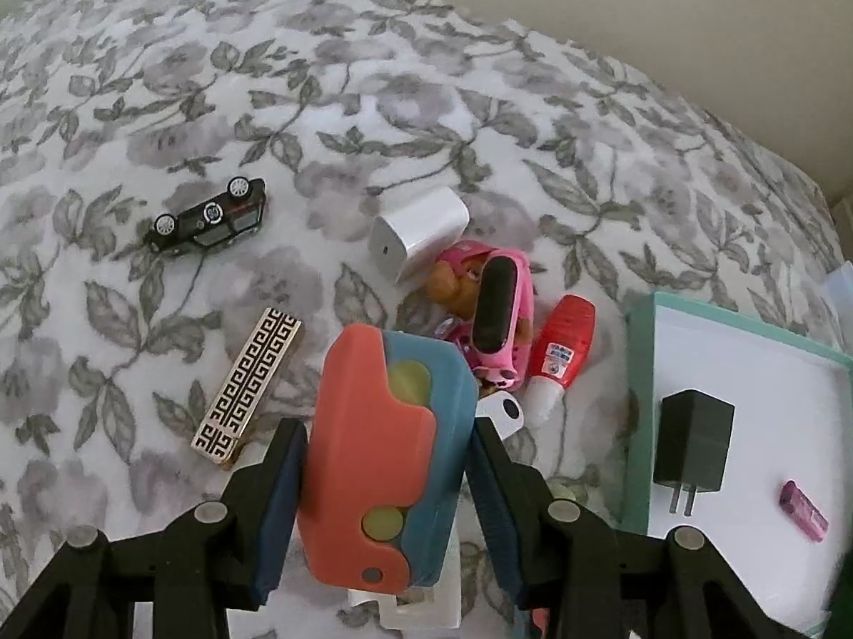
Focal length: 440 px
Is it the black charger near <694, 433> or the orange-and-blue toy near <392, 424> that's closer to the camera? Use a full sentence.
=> Comparing the black charger near <694, 433> and the orange-and-blue toy near <392, 424>, the smaller distance from the camera belongs to the orange-and-blue toy.
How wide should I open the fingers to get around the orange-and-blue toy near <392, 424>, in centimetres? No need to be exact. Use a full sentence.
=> The true width of the orange-and-blue toy near <392, 424> is 4 centimetres.
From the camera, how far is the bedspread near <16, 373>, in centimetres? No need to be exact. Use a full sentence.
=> The camera sees the bedspread near <16, 373> at a depth of 20 centimetres.
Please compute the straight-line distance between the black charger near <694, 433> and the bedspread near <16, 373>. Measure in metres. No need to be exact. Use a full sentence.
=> As the crow flies, the black charger near <694, 433> to the bedspread near <16, 373> is 0.39 metres.
